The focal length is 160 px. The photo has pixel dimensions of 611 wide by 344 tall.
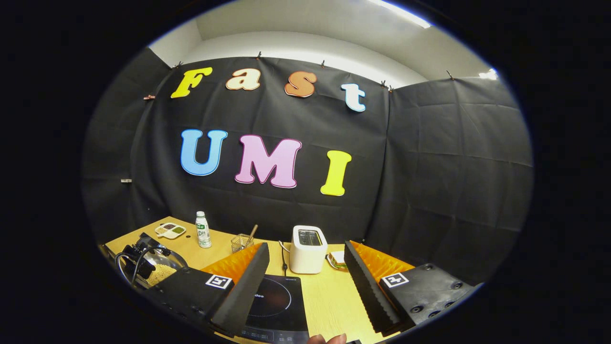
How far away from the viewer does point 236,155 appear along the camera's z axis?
33.45 inches

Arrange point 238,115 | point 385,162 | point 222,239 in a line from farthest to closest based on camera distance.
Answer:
point 385,162, point 238,115, point 222,239

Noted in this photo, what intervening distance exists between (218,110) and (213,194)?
2.026ft

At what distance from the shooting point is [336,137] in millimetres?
957

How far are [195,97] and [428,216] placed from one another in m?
1.68

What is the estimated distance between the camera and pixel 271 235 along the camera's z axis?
90.9 cm

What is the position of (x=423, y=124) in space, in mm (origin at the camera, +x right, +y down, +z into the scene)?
(786, -390, 752)

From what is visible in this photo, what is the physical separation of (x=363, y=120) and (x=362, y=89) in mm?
341

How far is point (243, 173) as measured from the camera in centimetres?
86.5

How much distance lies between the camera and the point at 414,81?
3.638 feet

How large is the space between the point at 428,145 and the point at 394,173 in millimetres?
332

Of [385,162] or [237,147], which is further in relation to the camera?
[385,162]

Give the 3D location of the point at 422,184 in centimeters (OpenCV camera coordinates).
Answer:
(69.7, 5.7, 72.7)

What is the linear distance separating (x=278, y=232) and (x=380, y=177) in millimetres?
836

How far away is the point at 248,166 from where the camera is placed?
869 mm

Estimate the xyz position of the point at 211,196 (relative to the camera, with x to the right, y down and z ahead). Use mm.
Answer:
(-595, 145, 827)

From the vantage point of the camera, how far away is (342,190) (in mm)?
978

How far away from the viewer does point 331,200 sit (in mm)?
969

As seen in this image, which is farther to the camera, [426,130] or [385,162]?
[385,162]

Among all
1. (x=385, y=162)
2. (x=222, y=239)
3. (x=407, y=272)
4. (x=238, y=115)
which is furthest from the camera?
(x=385, y=162)

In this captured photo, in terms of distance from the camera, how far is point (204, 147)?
2.554 feet

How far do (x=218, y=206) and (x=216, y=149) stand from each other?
0.40 metres

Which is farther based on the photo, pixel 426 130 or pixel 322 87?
pixel 322 87
